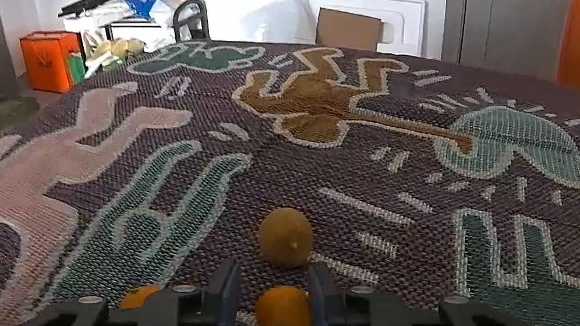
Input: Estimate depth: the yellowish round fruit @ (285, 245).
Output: About 19.1 centimetres.
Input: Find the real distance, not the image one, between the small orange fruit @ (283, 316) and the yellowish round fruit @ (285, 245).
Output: Just about 3.9 centimetres.
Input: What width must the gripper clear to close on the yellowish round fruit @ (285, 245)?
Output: Something like 2.5 centimetres.
